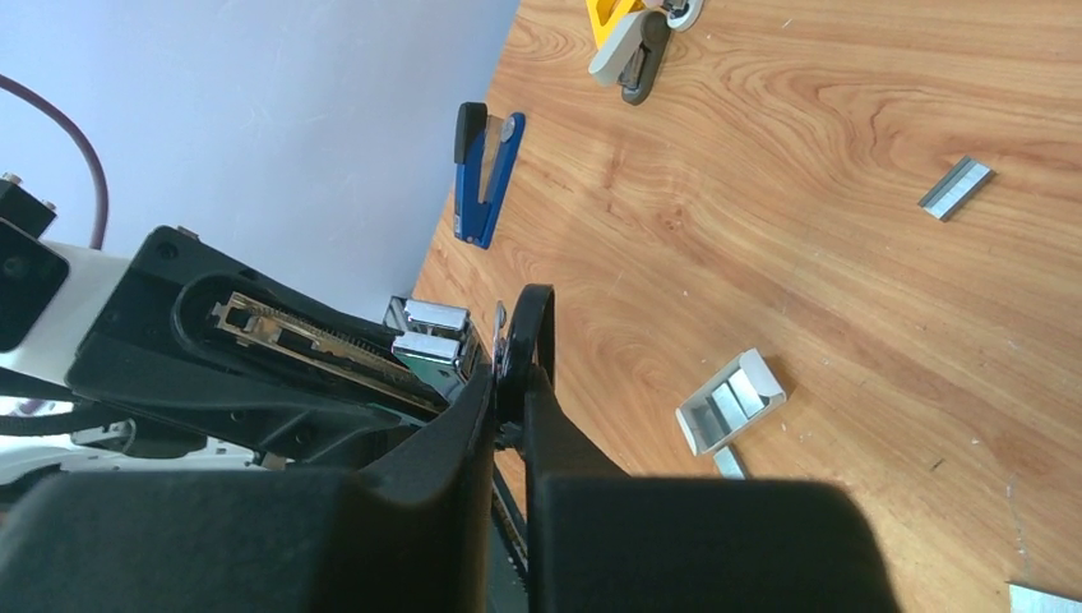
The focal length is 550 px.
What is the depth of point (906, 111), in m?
0.262
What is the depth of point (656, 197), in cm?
39.9
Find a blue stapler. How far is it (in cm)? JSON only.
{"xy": [486, 137], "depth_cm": 59.1}
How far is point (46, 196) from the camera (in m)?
0.614
